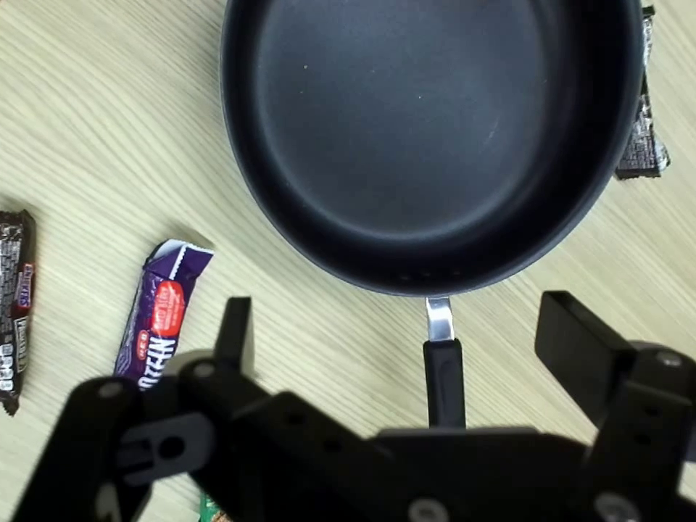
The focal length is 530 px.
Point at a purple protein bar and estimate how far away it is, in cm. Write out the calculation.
Position in the image: (177, 262)
Edge pixels: (134, 303), (181, 322)
Apparent span = √((181 − 134)² + (322 − 303)²) = 51 px
Real span ≈ 3.4 cm
Distance from the camera = focal length × real span / apparent span = 530 × 3.4 / 51 = 35.3 cm
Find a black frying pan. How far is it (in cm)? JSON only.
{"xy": [428, 114], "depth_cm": 38.7}
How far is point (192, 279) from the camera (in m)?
0.367
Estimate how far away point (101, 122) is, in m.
0.346
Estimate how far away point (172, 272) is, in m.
0.348
